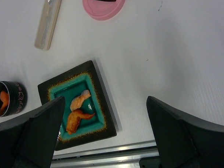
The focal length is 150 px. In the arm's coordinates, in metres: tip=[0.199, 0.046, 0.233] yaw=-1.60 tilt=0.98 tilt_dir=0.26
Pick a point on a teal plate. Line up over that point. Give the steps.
Teal plate: pixel (98, 83)
Spot straight below the gripper: (143, 92)
Gap right in the picture ≈ -0.113 m
Gap up in the picture ≈ 0.026 m
Picture right, in the arm's axes = (cos(yaw), sin(yaw)) = (cos(-1.60), sin(-1.60)) = (-0.029, -1.000)
Picture up, in the arm's axes = (-sin(yaw), cos(yaw)) = (1.000, -0.029)
Move = gap right × picture right + gap up × picture up = -0.113 × (-0.029, -1.000) + 0.026 × (1.000, -0.029) = (0.029, 0.112) m
New position = tip + move = (0.199, 0.046) + (0.029, 0.112) = (0.228, 0.158) m
Distance to move = √(0.029² + 0.112²) = 0.116 m
Lined up to begin with (within 0.02 m)? 0.116 ≥ 0.02, so no
